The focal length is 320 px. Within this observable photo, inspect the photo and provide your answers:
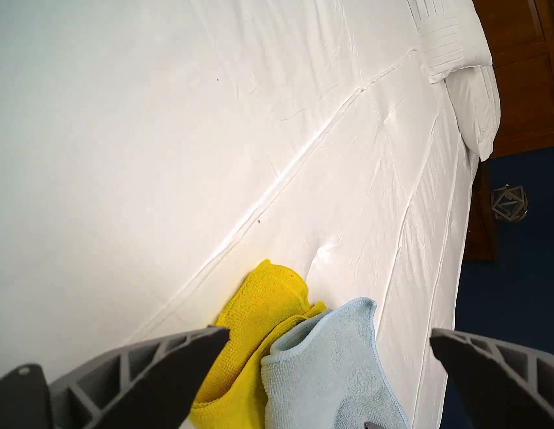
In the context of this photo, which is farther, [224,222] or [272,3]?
[272,3]

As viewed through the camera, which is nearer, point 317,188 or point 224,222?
point 224,222

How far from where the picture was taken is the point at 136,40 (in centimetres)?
19.8

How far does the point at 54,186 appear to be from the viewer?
0.152 m

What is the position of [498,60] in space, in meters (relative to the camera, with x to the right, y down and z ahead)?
(1.208, -0.891, 1.553)

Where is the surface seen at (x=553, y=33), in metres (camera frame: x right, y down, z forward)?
(1.389, -0.989, 1.299)

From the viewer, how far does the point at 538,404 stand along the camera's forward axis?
0.050 m

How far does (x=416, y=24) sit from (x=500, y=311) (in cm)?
146.5

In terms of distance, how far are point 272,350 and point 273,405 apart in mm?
36

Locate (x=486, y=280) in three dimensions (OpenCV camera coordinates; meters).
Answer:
(1.249, 0.383, 1.689)

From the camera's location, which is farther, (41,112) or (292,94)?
(292,94)

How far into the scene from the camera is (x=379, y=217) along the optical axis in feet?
1.579

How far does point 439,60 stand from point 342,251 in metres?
0.926

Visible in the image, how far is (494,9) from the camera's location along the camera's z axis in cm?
142.7

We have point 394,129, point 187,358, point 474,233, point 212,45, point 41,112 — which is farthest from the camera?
point 474,233

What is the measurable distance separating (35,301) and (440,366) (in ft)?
2.418

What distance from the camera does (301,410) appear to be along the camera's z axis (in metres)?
0.203

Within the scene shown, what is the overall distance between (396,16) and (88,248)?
918 mm

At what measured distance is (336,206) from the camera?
1.246 feet

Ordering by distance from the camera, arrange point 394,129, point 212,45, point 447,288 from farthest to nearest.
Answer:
point 447,288 > point 394,129 > point 212,45

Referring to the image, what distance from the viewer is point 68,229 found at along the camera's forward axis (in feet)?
0.503

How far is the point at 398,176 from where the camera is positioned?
0.591 meters

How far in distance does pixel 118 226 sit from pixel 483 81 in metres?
1.373
